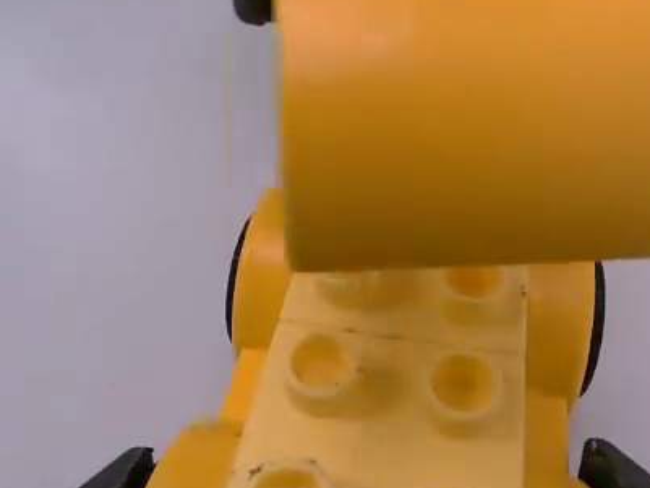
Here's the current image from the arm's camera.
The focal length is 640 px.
- Is point 64,245 or the rounded block at 491,94 the nearer one?
- The rounded block at 491,94.
- Is point 255,297 or point 42,373 the nearer one?
- Point 255,297.
- Is point 446,380 or point 196,57 the nearer one?
- Point 446,380.
- Is point 158,365 or point 621,161 the nearer one?
- Point 621,161.
